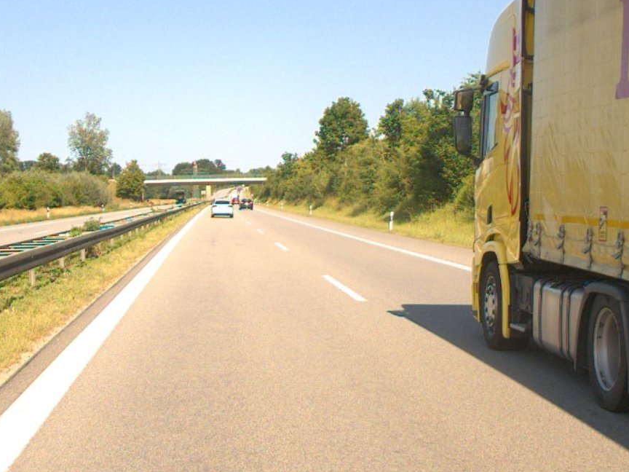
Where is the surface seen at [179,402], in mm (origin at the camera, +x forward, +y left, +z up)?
(8848, 1017, -1192)

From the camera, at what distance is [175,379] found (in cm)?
989

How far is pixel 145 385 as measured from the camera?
9662 mm

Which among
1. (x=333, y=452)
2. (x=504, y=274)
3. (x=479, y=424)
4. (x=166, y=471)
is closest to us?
(x=166, y=471)

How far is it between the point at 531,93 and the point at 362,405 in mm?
4002

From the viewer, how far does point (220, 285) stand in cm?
2053

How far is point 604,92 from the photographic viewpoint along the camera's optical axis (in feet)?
29.5

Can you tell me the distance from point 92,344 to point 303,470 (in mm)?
5842

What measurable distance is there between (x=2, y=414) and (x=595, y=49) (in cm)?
518

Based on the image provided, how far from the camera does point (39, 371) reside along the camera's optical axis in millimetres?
10112

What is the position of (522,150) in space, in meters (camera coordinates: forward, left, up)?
(11.50, -2.00, 0.79)

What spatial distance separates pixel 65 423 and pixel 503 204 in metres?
6.12

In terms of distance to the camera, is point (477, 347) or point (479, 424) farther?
point (477, 347)

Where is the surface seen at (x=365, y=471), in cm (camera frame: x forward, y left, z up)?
(672, -28, -127)

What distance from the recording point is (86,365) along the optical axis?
10.6 m

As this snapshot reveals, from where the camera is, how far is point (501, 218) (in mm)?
12481

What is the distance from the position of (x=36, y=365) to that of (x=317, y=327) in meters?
4.35

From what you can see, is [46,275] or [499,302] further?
[46,275]

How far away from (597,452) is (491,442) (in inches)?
25.4

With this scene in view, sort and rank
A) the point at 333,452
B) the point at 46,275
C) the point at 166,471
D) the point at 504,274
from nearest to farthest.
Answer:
1. the point at 166,471
2. the point at 333,452
3. the point at 504,274
4. the point at 46,275

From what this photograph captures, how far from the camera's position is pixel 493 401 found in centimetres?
908

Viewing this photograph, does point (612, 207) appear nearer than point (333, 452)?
No

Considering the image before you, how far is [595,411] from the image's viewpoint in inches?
343
